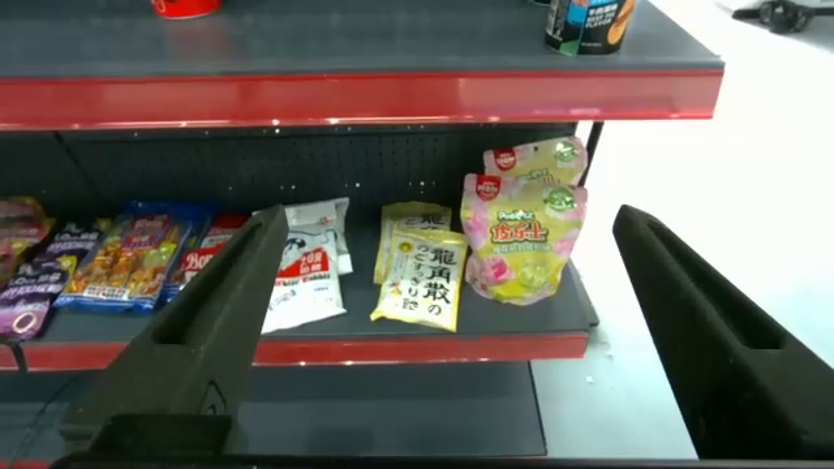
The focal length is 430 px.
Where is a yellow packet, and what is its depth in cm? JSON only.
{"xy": [421, 287], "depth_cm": 67.5}
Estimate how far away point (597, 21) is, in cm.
33.0
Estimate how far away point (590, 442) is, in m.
1.051
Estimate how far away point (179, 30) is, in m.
0.409
